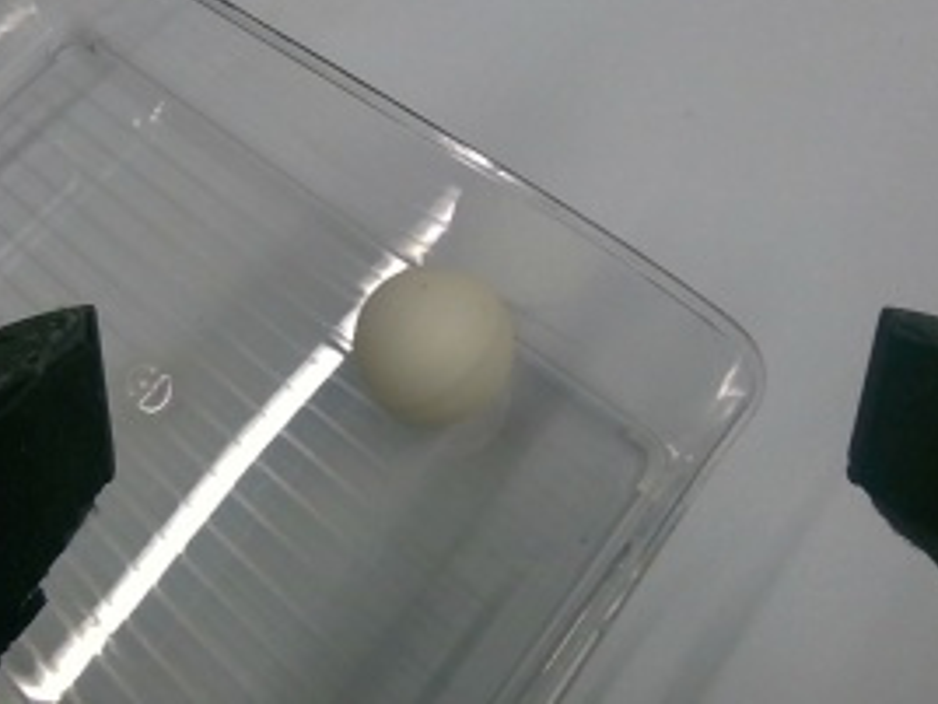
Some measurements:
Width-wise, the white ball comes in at 3.8cm.
